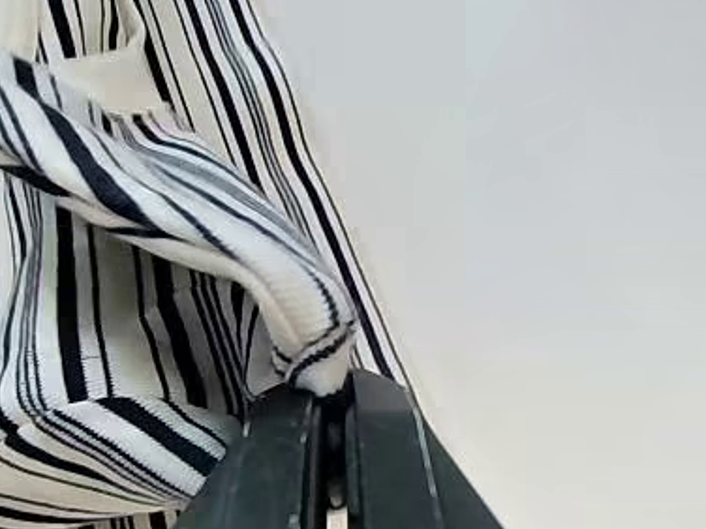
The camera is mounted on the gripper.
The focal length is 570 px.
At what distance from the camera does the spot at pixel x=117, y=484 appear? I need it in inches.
about 4 in

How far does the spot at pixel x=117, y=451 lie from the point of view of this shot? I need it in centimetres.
about 9 cm

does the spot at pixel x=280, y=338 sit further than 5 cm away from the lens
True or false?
true

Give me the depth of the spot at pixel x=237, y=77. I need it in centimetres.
about 23 cm

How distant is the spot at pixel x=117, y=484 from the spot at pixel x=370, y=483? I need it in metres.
about 0.06 m

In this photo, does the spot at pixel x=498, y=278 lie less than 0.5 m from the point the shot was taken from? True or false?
true

